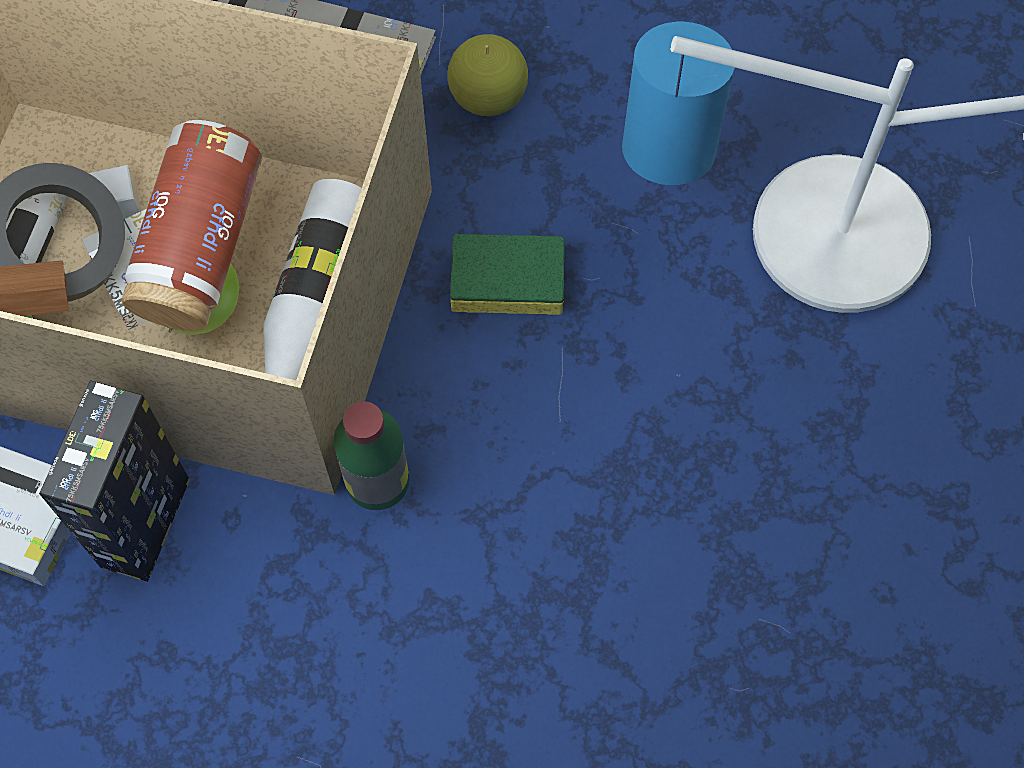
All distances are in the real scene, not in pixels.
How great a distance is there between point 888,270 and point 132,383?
64.7 centimetres

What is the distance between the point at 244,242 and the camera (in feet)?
4.51

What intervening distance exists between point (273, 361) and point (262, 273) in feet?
0.39

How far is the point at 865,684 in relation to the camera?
3.984ft

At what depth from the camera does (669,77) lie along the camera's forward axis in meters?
1.21

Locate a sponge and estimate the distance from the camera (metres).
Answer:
(507, 274), 1.330 metres

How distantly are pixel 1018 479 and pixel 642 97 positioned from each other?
44.4 centimetres

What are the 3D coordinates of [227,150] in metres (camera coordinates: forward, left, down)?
(1.204, 0.221, -0.182)

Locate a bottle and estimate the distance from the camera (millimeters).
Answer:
(371,456), 1183 millimeters

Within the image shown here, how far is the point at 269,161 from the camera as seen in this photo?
4.618 feet

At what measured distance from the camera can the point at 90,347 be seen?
3.646 ft

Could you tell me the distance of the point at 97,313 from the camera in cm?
134.5

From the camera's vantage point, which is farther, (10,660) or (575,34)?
(575,34)

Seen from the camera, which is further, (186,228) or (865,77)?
(865,77)

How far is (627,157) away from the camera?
1297 mm

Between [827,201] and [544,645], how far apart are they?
0.47m

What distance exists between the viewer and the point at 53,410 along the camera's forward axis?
4.149ft

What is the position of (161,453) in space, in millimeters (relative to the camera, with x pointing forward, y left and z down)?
(1198, 271, 54)

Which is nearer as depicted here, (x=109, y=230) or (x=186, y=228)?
(x=186, y=228)
